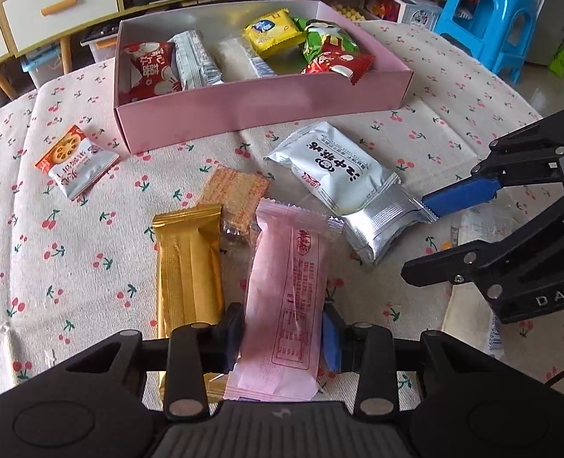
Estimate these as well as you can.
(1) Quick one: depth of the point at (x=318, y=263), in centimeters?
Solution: around 15.0 centimeters
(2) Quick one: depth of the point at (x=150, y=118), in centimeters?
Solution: around 20.2 centimeters
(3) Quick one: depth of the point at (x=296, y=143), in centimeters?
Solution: around 22.3 centimeters
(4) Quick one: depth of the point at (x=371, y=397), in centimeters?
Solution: around 6.3 centimeters
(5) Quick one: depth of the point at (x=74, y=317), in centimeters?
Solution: around 15.4 centimeters
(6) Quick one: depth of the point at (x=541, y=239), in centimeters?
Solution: around 10.6 centimeters
